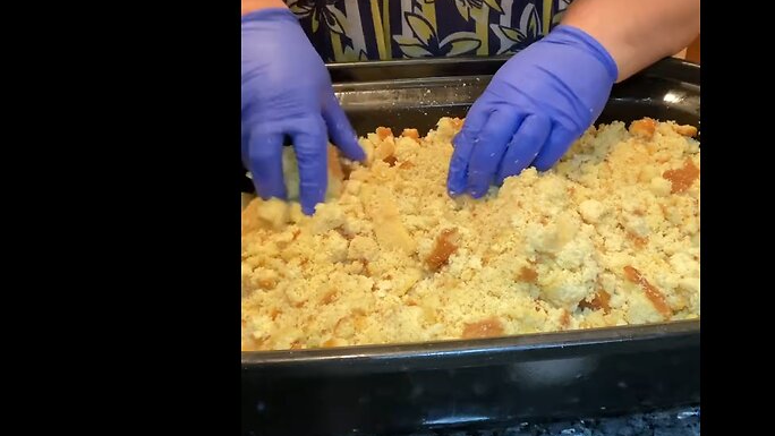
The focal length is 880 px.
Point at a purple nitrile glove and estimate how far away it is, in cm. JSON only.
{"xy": [288, 107], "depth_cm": 76.2}
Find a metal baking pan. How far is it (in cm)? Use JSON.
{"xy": [475, 362], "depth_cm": 61.9}
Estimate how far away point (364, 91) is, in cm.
104.5
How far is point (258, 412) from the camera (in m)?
0.635
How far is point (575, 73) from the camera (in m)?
0.920
